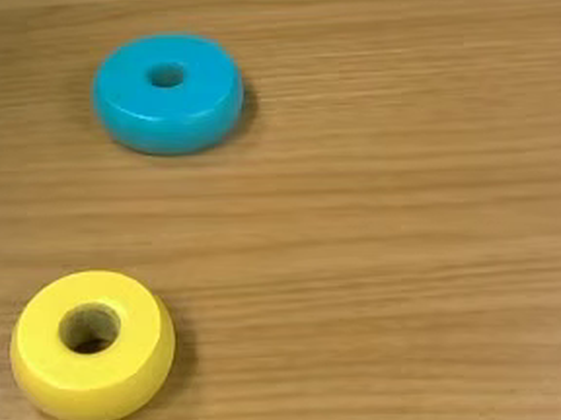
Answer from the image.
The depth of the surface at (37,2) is 38.0 centimetres.
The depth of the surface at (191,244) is 27.3 centimetres.
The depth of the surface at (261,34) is 36.7 centimetres.
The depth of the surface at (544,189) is 30.2 centimetres.
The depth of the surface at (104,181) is 29.2 centimetres.
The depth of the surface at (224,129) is 30.6 centimetres.
